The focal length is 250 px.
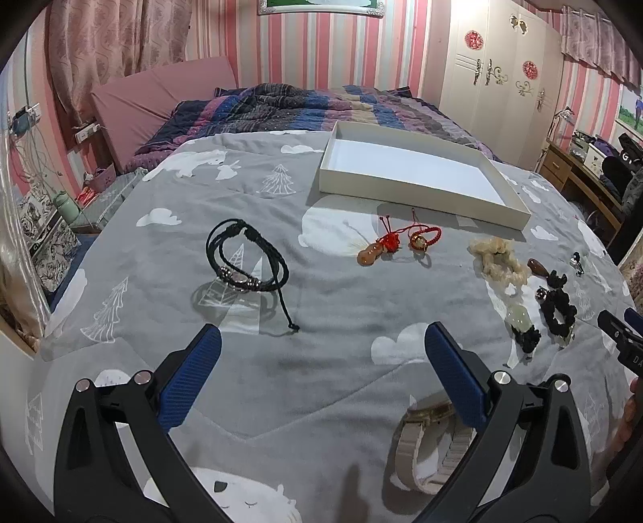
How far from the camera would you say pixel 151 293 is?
20.0 centimetres

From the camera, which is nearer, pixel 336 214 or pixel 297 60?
pixel 336 214

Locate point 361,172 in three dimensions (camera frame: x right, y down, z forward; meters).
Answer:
(0.063, -0.131, 0.368)

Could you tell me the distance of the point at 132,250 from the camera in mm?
236

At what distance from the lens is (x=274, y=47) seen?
2016 millimetres

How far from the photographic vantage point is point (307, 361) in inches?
6.79

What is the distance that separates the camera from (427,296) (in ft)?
0.706

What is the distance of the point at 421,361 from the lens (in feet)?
0.564

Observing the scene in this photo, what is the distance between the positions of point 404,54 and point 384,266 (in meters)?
3.004

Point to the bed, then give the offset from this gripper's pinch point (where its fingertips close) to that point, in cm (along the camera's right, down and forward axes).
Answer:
(248, 193), offset (-9.7, -11.9, 18.6)

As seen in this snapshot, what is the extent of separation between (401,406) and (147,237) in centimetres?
31.7

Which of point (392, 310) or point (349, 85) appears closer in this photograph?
point (392, 310)

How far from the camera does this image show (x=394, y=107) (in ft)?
5.401

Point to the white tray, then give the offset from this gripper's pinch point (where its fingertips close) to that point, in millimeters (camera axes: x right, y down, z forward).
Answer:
[418,190], offset (125, -120, 162)

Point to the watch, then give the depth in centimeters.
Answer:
[426,441], 12.7 centimeters

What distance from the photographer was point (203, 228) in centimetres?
26.5

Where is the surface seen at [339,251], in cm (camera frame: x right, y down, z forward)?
(1.9, -0.6, 25.1)

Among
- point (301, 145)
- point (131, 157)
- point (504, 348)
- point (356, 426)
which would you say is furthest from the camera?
point (131, 157)

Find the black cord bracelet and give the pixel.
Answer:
[246,256]

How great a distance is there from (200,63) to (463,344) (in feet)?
8.792

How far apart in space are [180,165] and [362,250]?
37.1cm
